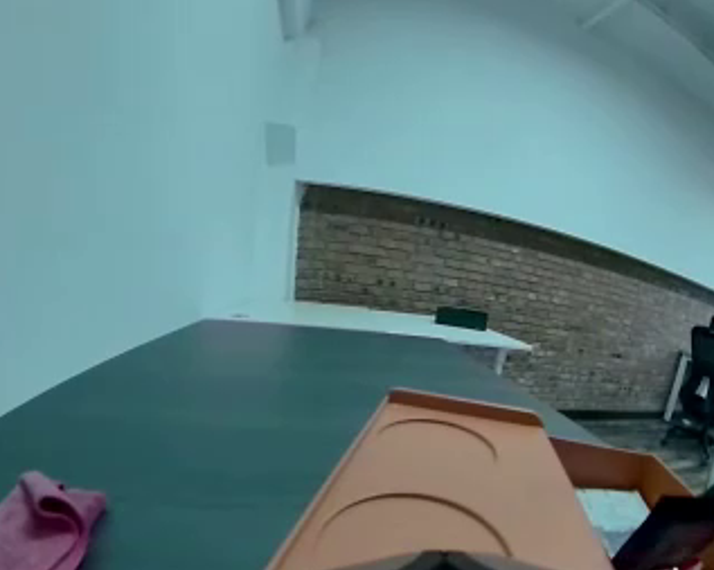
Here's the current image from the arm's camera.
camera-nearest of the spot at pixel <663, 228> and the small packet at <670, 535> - The small packet at <670, 535>
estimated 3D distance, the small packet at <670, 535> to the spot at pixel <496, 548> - 9.7 centimetres
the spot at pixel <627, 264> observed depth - 200.8 centimetres
